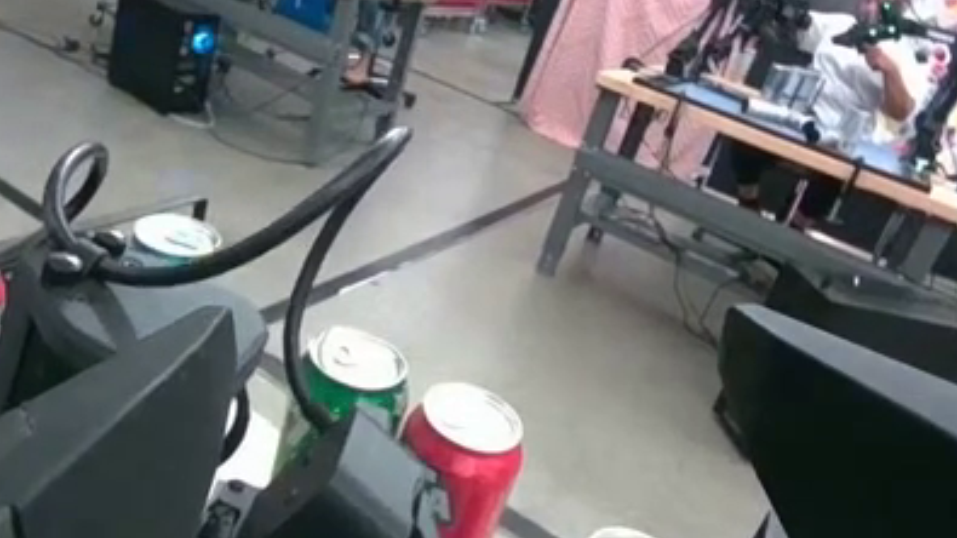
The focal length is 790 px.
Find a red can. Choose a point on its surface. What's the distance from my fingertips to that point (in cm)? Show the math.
Where the fingertips would meet: at (498, 346), depth ≈ 10.9 cm
Red can: at (461, 425), depth ≈ 41.3 cm
Ahead = object depth − fingertip depth = 41.3 − 10.9 = 30.4 cm
Right of the fingertips ≈ 1.0 cm
Down from the fingertips ≈ 9.3 cm
Straight-line distance = √(ahead² + right² + down²) = √(30.4² + 1.0² + 9.3²) = 31.8 cm
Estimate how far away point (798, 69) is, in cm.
298.9
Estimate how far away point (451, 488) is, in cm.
39.9
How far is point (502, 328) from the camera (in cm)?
266.3
